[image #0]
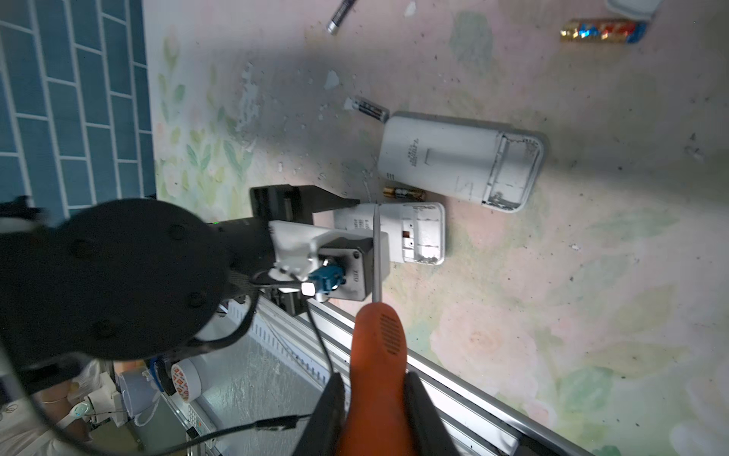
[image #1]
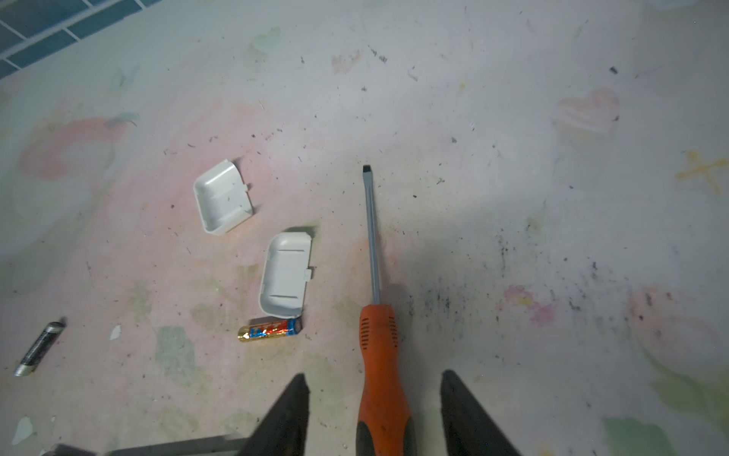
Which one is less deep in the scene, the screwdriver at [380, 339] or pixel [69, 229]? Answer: The screwdriver at [380, 339]
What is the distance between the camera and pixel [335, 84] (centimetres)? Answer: ~23 centimetres
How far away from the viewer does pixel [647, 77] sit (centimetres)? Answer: ~17 centimetres
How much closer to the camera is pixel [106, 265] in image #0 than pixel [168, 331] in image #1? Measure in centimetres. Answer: 11 centimetres
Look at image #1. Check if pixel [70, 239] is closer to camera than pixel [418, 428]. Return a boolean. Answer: False
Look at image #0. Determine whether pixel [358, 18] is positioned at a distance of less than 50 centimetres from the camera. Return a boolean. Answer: True
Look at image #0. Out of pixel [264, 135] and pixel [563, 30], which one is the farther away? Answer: Pixel [264, 135]
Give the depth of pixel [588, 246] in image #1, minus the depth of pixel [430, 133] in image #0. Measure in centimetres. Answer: -7 centimetres
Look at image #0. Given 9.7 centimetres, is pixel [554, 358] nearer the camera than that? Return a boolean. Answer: False
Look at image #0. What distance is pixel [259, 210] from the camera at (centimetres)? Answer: ~23 centimetres
